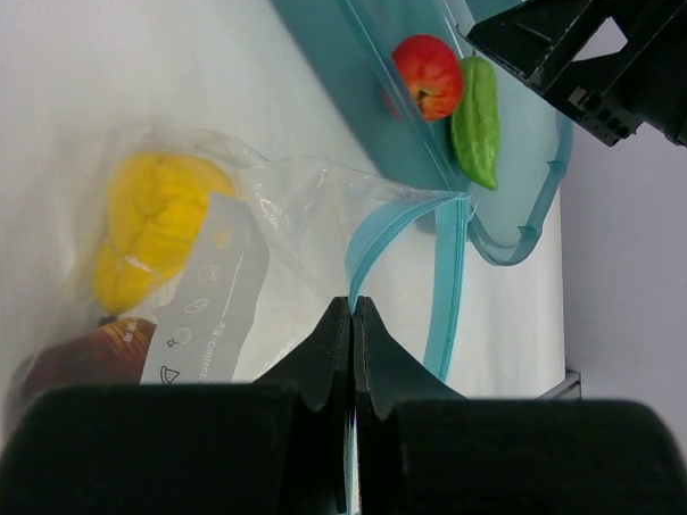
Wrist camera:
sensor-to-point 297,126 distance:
32.4 centimeters
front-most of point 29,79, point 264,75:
point 29,79
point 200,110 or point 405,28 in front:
point 200,110
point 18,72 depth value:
21.1 centimeters
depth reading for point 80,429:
3.3 centimeters
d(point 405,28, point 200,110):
23.1 centimeters
